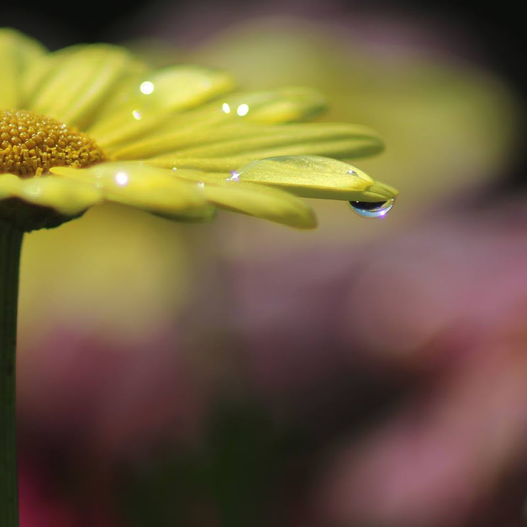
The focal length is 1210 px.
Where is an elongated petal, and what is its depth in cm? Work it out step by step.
Position in the image: (256, 142)
Edge pixels: (112, 152), (379, 138)
Apparent span = √((379 - 112)² + (152 - 138)²) = 267 px
Actual span ≈ 1.9 cm
Distance from the camera = focal length × actual span / apparent span = 1210 × 1.9 / 267 = 8.6 cm
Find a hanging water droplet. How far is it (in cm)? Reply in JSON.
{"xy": [372, 208], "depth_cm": 8.5}
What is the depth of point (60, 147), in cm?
8.3
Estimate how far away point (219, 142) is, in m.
0.09
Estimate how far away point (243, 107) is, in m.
0.09
